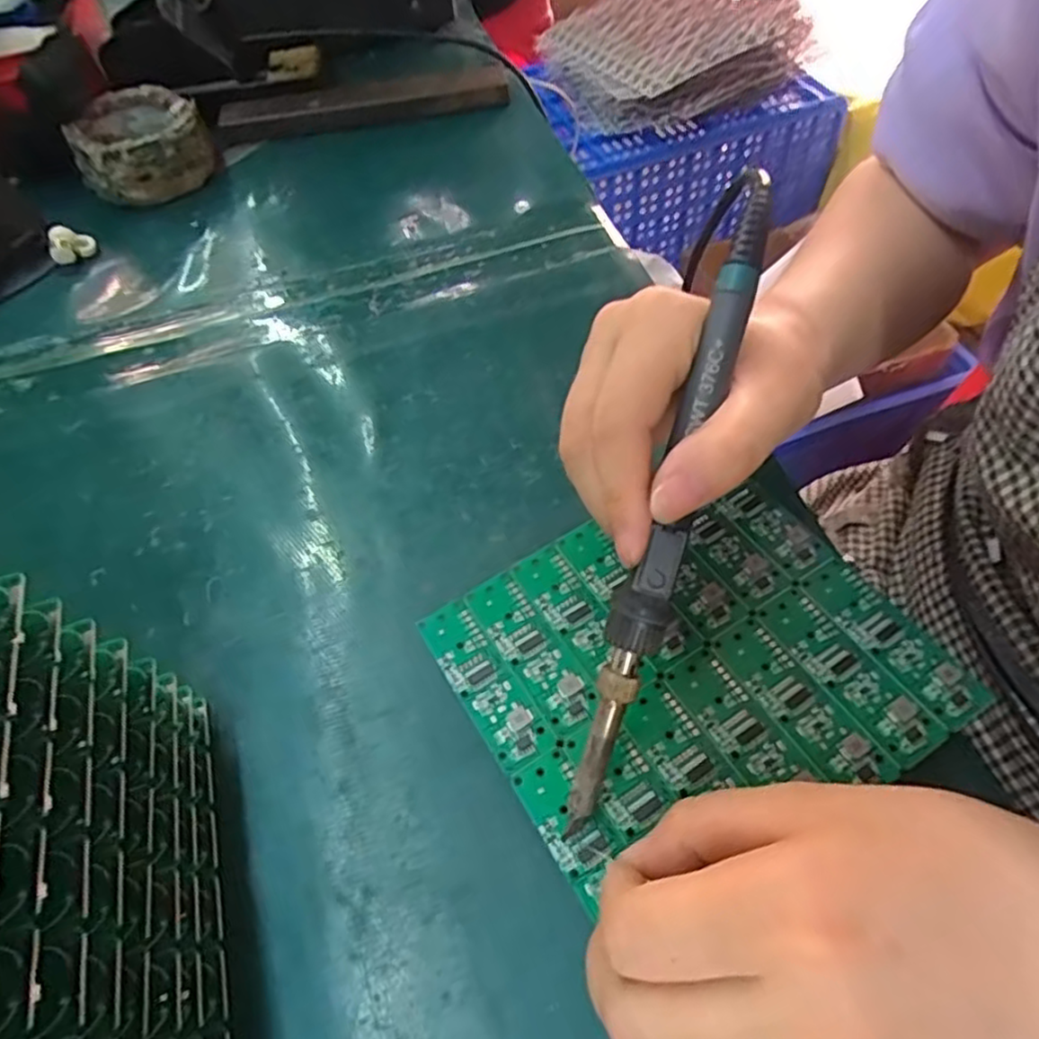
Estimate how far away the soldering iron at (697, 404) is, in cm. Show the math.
Edge pixels: (751, 166), (572, 835)
Actual span parallel to the image plane ≈ 21.0 cm
Span in the image = sqrt((751 - 572)^2 + (835 - 166)^2) = 693 px
Focal length ≈ 680 px
Depth = focal length * actual span / span in the image = 680 * 21.0 / 693 = 20.6 cm
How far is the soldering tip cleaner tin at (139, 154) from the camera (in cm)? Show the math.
Edge pixels: (80, 174), (203, 121)
Actual span parallel to the image plane ≈ 9.4 cm
Span in the image = sqrt((203 - 80)^2 + (174 - 121)^2) = 134 px
Depth = focal length * actual span / span in the image = 680 * 9.4 / 134 = 47.7 cm
